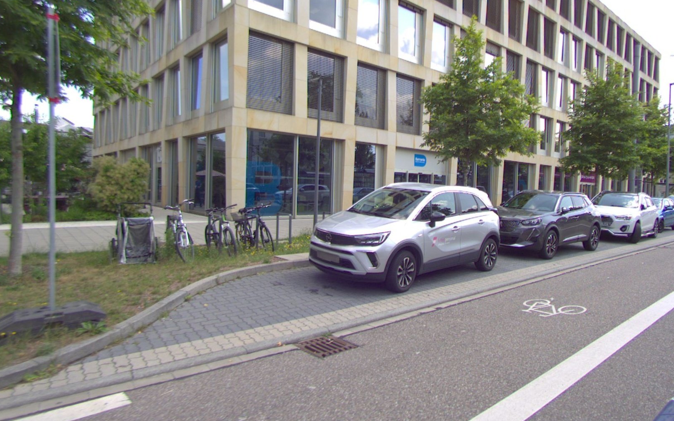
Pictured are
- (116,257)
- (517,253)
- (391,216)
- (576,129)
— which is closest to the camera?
(391,216)

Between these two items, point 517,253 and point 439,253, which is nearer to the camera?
point 439,253

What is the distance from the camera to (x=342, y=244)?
6182mm

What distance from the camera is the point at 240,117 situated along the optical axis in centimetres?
1575

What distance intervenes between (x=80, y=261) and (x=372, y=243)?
5.83m

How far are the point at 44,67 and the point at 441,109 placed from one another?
1183 cm

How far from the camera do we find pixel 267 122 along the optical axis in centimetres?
1652

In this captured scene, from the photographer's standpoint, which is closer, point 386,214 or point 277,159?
point 386,214

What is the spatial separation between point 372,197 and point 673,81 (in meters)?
29.5

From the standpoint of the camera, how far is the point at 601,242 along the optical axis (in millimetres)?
12569

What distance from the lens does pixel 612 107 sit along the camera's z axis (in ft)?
74.4

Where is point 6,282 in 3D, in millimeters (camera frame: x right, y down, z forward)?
(-4788, 1001, 6223)

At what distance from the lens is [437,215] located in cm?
660

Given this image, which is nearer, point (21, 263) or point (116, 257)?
point (21, 263)

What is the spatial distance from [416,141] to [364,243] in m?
17.0

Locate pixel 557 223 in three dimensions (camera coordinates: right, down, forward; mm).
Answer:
(5135, 279, 9504)

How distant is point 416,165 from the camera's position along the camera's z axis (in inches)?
895

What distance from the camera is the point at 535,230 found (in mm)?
9288

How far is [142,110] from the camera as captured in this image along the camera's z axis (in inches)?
1038

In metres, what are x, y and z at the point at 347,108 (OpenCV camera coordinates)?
(0.50, -4.57, 19.15)

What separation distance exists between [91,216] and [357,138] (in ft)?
36.7

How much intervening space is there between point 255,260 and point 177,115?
662 inches

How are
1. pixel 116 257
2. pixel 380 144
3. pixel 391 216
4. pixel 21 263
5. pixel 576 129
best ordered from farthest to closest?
1. pixel 576 129
2. pixel 380 144
3. pixel 116 257
4. pixel 21 263
5. pixel 391 216
